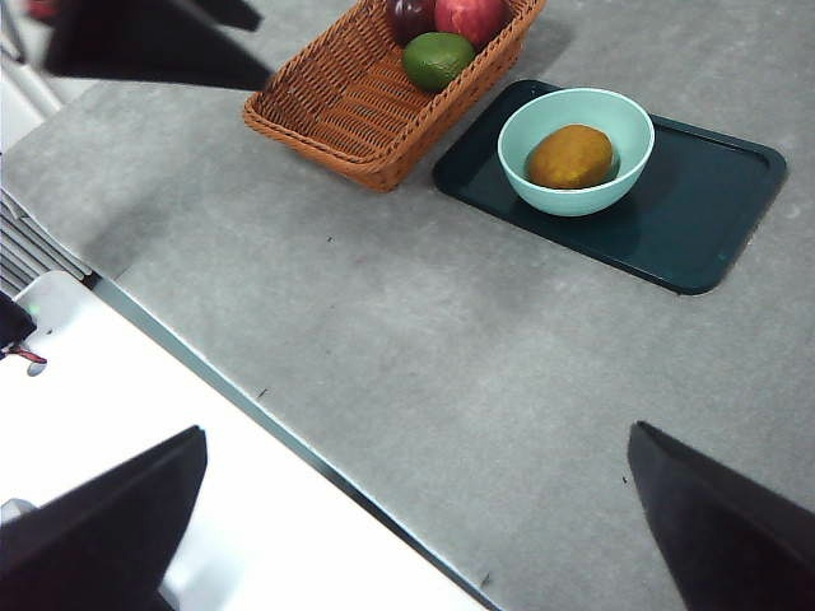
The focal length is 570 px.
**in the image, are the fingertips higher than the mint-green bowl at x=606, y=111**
No.

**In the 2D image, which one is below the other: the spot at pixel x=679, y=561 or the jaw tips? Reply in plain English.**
In the 2D image, the spot at pixel x=679, y=561 is below the jaw tips.

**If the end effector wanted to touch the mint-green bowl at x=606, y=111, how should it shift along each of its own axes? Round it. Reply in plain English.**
The three-part move needed to put the fingertips on the mint-green bowl is 16 centimeters to the right, 5 centimeters up and 41 centimeters forward.

